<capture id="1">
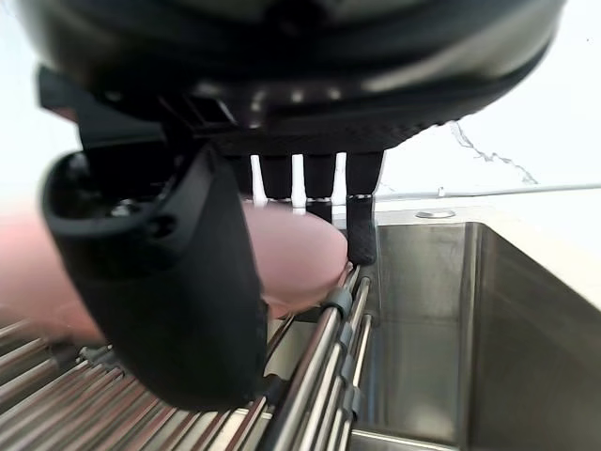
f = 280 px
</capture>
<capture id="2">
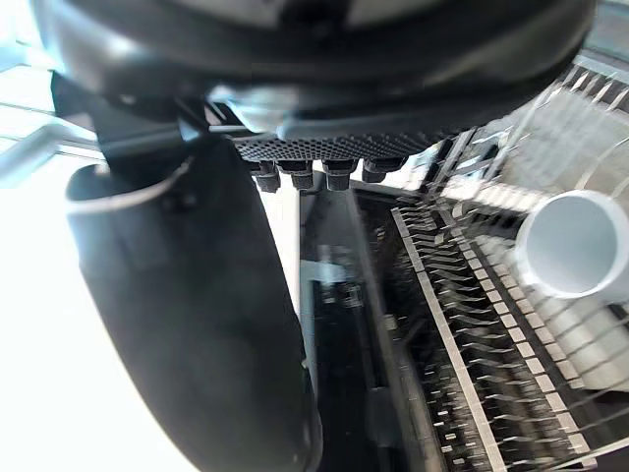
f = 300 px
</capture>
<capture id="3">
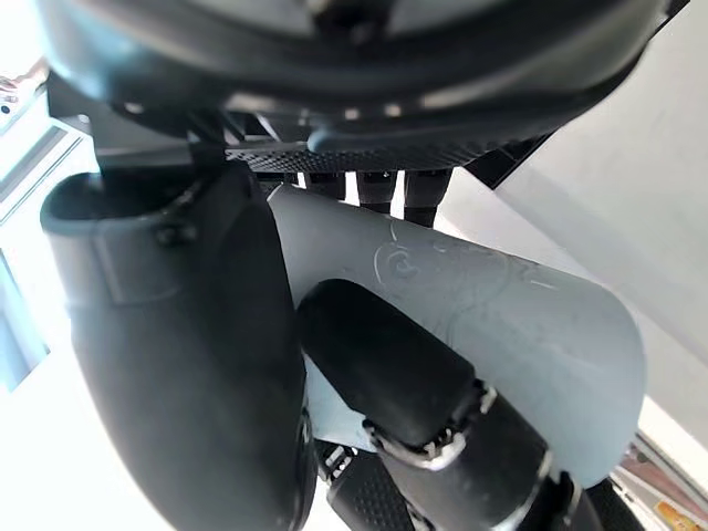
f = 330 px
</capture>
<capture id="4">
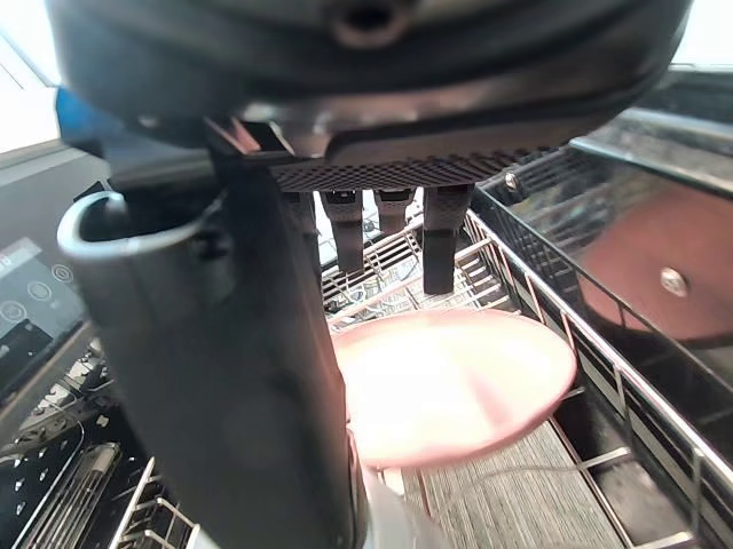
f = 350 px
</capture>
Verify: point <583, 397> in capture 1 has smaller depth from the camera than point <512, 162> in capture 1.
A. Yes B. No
A

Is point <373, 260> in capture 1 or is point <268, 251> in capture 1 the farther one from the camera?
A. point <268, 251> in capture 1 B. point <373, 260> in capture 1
B

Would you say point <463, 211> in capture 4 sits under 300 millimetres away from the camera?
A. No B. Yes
B

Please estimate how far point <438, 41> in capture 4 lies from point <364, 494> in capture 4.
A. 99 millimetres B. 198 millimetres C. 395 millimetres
A

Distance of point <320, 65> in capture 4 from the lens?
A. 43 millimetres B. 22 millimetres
A

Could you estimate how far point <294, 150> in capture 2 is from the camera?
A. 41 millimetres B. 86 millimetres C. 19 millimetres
B

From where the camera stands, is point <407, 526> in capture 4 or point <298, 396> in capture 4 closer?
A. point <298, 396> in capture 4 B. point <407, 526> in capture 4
A

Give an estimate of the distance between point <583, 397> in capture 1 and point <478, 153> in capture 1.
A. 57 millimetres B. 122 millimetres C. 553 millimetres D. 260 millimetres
D

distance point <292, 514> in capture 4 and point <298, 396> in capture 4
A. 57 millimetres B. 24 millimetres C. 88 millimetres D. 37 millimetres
B

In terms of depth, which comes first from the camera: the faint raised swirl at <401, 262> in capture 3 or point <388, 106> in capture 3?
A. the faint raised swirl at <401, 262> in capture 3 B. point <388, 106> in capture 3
B

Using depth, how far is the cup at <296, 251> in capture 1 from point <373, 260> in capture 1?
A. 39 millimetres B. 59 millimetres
B

